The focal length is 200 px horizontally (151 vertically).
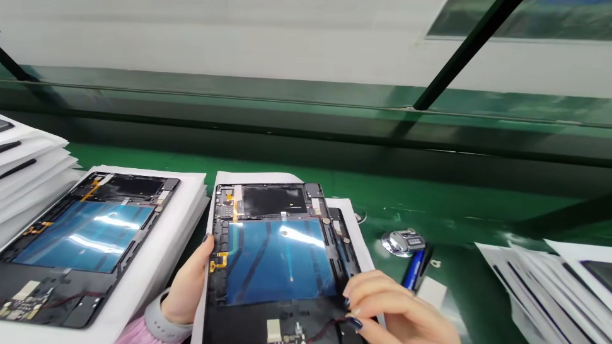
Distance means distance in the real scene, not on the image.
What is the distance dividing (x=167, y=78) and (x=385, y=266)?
1.661 m

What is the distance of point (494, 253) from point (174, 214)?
517mm

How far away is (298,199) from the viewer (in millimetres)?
285

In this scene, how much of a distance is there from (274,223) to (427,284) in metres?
0.276

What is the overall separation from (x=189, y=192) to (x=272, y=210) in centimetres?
14.6

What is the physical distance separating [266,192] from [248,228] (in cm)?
6.8

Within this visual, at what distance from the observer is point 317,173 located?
52.9 cm

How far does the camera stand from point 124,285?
180mm

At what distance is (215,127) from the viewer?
64.2 centimetres

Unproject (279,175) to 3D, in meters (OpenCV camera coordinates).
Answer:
(-0.043, 0.008, 0.309)

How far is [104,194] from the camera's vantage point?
0.255m

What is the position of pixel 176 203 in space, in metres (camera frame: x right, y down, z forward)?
(-0.198, 0.065, 0.268)

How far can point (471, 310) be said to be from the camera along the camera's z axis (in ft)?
1.100

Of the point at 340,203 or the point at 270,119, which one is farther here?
the point at 270,119

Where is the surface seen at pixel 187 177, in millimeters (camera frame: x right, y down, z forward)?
(-206, 12, 306)

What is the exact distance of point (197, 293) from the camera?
0.190 meters

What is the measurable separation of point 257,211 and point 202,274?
110 mm

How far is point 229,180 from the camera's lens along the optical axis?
0.902 ft

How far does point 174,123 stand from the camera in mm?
638
